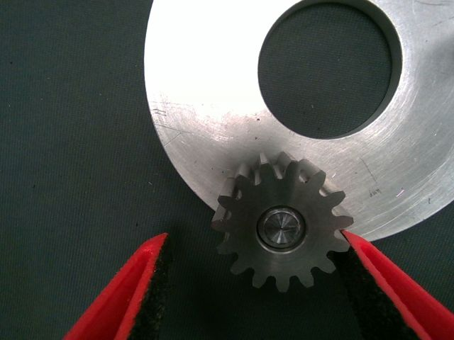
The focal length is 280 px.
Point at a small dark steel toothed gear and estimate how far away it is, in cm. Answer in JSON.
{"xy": [281, 227], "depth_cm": 8.1}
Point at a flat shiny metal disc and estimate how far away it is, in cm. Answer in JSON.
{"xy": [212, 113], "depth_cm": 10.7}
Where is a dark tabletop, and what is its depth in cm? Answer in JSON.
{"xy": [72, 142], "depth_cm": 12.0}
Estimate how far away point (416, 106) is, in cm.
9.9
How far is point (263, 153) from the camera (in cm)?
10.8
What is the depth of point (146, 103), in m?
0.11
